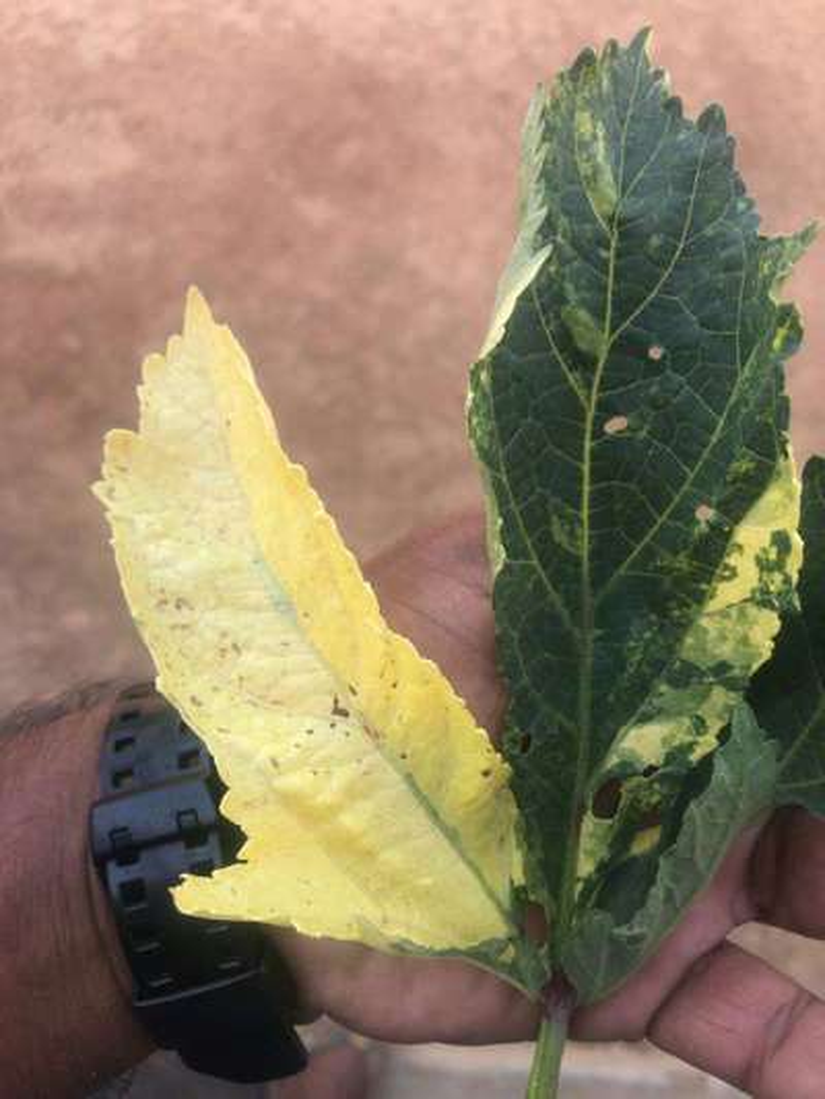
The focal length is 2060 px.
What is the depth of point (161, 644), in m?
0.300
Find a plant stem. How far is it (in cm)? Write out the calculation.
Position in the image: (551, 1042)
Endpoints: (541, 1097), (562, 978)
Apparent size = √((562 - 541)² + (1097 - 978)²) = 121 px
Physical size ≈ 2.0 cm
Depth = focal length · physical size / apparent size = 2060 · 2.0 / 121 = 34.0 cm
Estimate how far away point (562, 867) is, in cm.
32.7
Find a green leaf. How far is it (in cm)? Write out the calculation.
Position in the image: (634, 471)
Endpoints: (559, 957), (642, 42)
Apparent size = √((642 - 559)² + (957 - 42)²) = 919 px
Physical size ≈ 13.7 cm
Depth = focal length · physical size / apparent size = 2060 · 13.7 / 919 = 30.7 cm
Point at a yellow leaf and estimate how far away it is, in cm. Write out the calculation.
Position in the image: (300, 681)
Endpoints: (145, 365), (430, 947)
Apparent size = √((430 - 145)² + (947 - 365)²) = 648 px
Physical size ≈ 9.4 cm
Depth = focal length · physical size / apparent size = 2060 · 9.4 / 648 = 29.9 cm
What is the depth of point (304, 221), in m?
0.570
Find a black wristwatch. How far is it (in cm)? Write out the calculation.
Position in the image: (166, 945)
Endpoints: (120, 697), (244, 1081)
Apparent size = √((244 - 120)² + (1081 - 697)²) = 404 px
Physical size ≈ 7.6 cm
Depth = focal length · physical size / apparent size = 2060 · 7.6 / 404 = 38.8 cm
